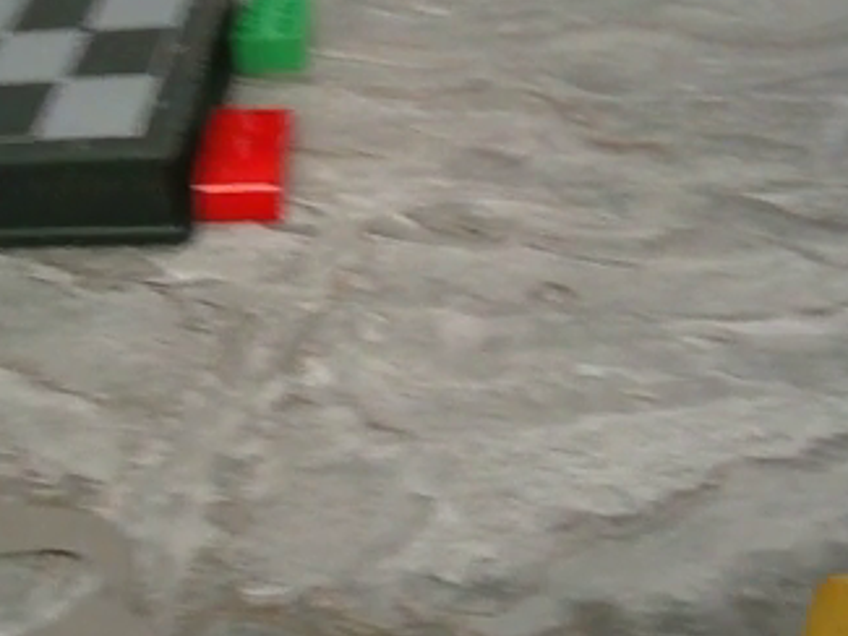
For the longest reach from an image edge to the chessboard located at (9, 100), should the arm enter from the left or right edge?
A) left
B) right

B

Relative to the chessboard located at (9, 100), is the camera's pointing error a leftward one?
A) no
B) yes

A

Cutting away the image from the top down, is the green block located at (275, 22) gone before the red block located at (246, 139)?
A) no
B) yes

B

Starting a slow downward pan at the top of the picture, which would a viewer see before the other: the green block located at (275, 22) or the red block located at (246, 139)?
A) the red block
B) the green block

B

